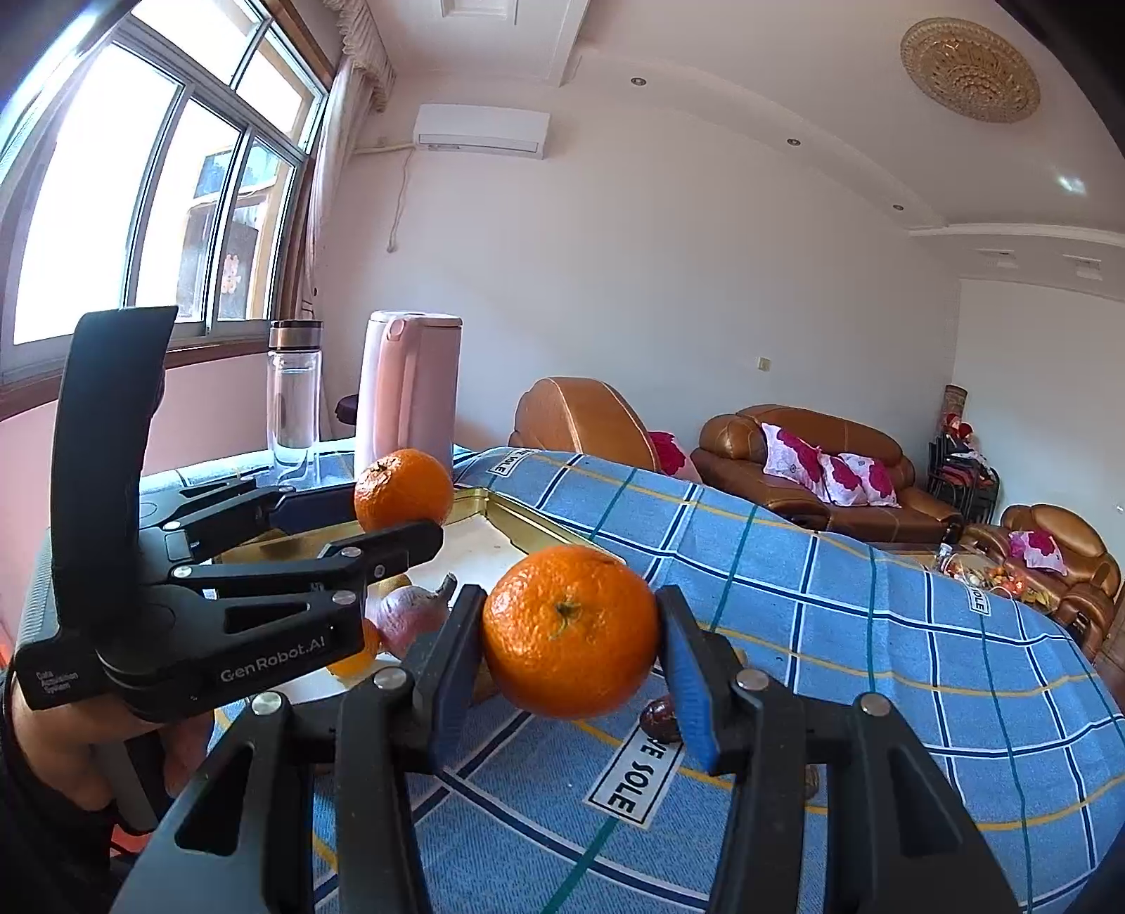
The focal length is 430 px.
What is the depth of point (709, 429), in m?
2.699
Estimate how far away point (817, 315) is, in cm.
264.7
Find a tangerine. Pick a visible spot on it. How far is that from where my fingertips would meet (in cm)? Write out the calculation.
Where the fingertips would meet: at (570, 603), depth ≈ 12.9 cm
Tangerine: at (571, 626), depth ≈ 9.3 cm
Ahead = object depth − fingertip depth = 9.3 − 12.9 = -3.6 cm
Right of the fingertips ≈ 0.0 cm
Down from the fingertips ≈ -0.5 cm
Total distance = √(ahead² + right² + down²) = √((-3.6)² + 0.0² + (-0.5)²) = 3.6 cm
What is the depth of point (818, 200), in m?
2.343
